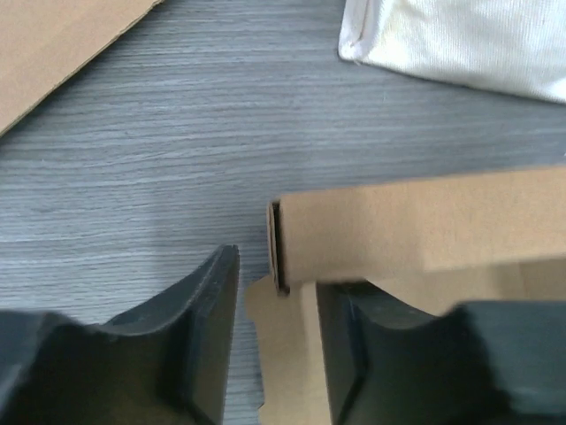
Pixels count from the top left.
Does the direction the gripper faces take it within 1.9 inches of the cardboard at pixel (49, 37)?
Nope.
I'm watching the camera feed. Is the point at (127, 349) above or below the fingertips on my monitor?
Below.
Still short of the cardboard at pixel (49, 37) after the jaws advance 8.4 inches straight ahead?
Nope.
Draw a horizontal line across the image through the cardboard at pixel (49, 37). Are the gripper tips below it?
Yep.
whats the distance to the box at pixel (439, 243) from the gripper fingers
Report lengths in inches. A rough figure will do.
~3 inches.
